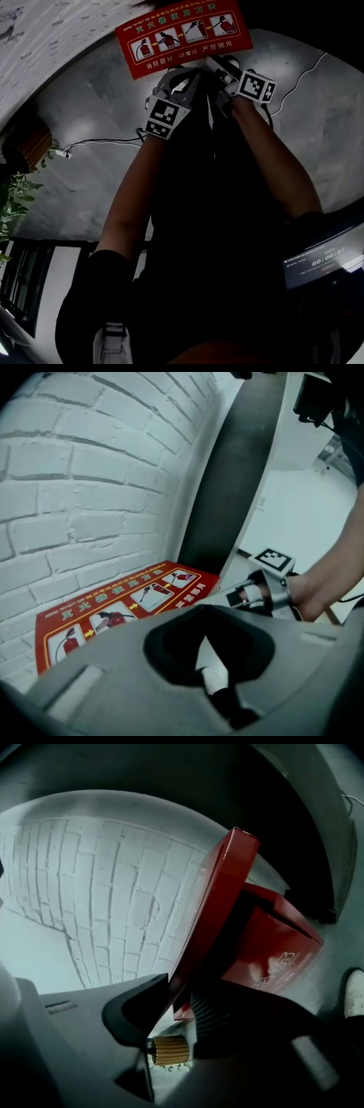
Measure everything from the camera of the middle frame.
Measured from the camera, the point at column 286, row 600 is 0.09 m away.
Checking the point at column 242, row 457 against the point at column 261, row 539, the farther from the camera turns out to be the point at column 261, row 539.
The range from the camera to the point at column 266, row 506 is 2.16 m.
